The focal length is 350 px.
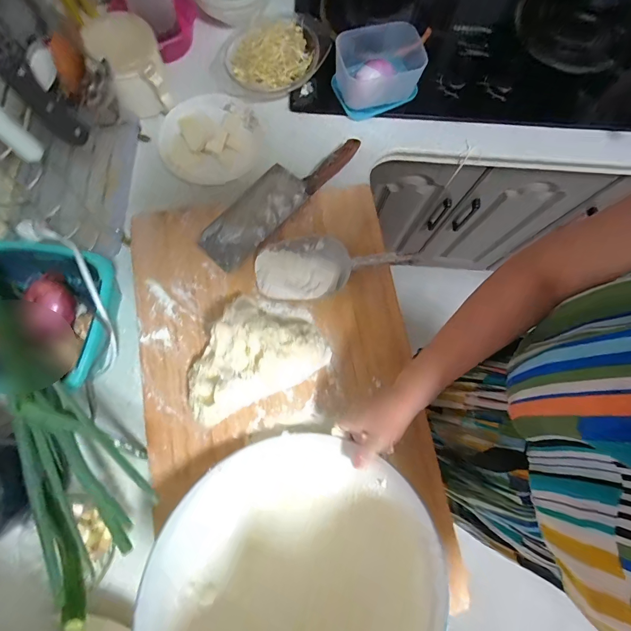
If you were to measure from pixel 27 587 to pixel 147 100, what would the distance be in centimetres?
79.3

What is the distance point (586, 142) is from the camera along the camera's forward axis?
2.216 ft

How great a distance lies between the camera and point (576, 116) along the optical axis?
2.891 feet

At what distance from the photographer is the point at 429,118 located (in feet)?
2.19

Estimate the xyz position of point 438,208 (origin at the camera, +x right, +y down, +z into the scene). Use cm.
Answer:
(31.9, -27.7, 90.3)

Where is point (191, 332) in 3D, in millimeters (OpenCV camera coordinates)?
(-192, 27, 540)

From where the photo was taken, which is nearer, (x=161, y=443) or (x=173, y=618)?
(x=173, y=618)

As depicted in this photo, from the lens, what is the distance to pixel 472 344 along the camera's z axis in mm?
365

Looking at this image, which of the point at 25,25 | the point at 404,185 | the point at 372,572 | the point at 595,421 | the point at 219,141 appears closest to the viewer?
the point at 595,421

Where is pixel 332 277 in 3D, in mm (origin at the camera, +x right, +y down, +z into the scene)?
(26, -59, 545)

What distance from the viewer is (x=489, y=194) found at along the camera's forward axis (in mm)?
843

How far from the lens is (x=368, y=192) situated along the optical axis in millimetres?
615

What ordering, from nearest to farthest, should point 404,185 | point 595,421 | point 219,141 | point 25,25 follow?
point 595,421
point 25,25
point 219,141
point 404,185

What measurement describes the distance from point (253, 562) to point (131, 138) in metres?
0.68

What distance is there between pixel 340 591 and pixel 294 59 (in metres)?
0.84

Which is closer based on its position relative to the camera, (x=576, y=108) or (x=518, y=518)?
(x=518, y=518)

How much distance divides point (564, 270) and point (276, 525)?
0.45 m

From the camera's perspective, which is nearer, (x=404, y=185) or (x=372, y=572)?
(x=372, y=572)

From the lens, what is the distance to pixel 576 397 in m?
0.25

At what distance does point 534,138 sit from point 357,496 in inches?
28.21

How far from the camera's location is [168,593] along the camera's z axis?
369mm

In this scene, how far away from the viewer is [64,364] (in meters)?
0.50

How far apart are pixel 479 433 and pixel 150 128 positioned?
0.73 meters
